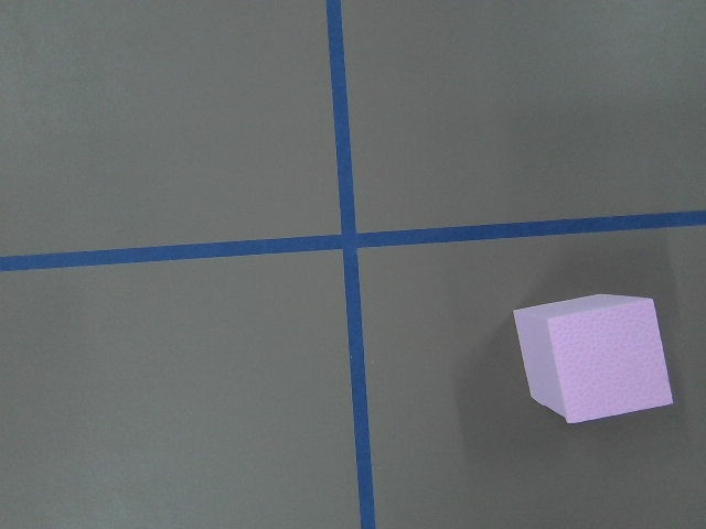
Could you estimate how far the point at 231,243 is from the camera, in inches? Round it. 14 inches
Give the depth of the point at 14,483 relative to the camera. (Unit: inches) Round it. 14 inches
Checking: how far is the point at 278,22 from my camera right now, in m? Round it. 0.35 meters
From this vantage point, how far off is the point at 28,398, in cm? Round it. 35 centimeters
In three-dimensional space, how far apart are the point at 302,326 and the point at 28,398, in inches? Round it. 8 inches
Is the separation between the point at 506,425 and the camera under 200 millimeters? no
